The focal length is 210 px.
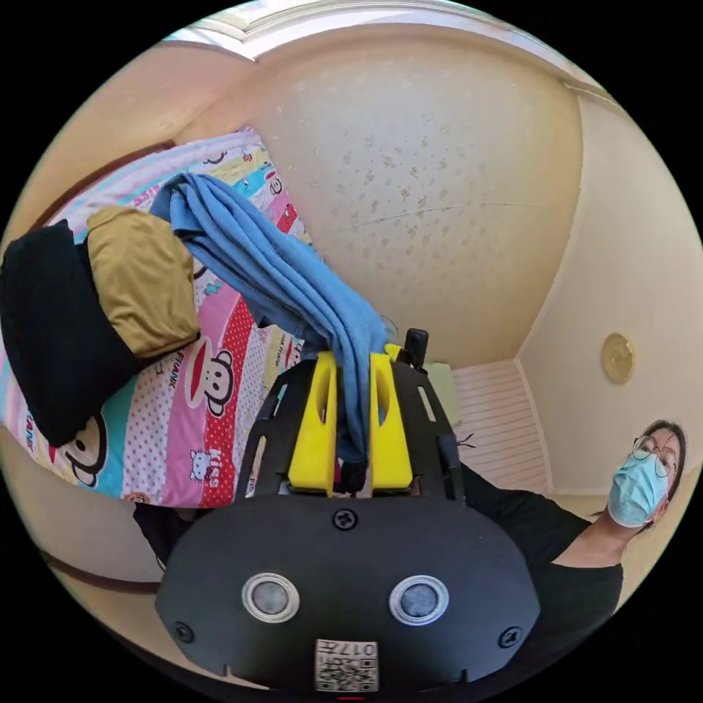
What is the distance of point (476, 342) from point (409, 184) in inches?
71.86

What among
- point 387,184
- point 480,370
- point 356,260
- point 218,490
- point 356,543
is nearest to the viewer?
point 356,543

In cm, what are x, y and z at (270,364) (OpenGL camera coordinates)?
(-34.0, -2.0, -77.9)

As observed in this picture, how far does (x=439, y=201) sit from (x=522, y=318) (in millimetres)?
1583

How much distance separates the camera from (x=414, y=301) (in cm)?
175.1

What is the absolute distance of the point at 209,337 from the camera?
0.518 meters

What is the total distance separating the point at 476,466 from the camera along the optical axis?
2000 mm

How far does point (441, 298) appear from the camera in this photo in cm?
169.0

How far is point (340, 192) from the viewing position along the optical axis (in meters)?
1.006

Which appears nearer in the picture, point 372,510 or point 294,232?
point 372,510

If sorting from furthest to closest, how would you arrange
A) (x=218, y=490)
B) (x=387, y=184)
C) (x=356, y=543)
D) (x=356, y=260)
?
(x=356, y=260)
(x=387, y=184)
(x=218, y=490)
(x=356, y=543)

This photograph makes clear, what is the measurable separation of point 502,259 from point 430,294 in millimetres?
692

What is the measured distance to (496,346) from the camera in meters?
2.187

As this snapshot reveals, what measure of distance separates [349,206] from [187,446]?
1426mm

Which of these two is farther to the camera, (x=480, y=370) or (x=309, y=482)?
(x=480, y=370)

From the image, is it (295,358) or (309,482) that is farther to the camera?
(295,358)

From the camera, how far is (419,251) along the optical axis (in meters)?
1.345

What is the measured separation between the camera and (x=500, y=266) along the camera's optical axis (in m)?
1.342

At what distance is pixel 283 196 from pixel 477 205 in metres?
1.207

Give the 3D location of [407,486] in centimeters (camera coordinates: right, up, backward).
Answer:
(1.8, -4.3, -6.1)

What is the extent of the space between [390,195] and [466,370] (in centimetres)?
228.1

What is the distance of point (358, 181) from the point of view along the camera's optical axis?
94.8 centimetres

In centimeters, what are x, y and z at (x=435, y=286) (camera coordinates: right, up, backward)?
(67.0, 61.3, -160.0)
